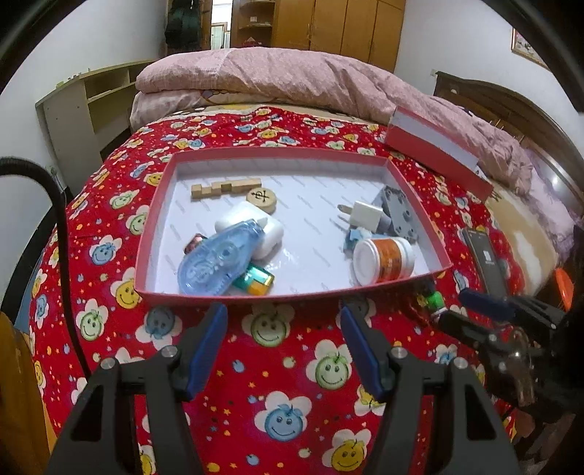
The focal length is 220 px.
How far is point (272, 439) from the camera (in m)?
0.115
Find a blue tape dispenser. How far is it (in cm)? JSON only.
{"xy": [207, 271], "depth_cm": 15.9}
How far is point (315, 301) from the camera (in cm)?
17.8
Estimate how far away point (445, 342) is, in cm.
16.6
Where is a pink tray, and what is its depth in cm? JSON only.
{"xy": [309, 180], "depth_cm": 26.1}
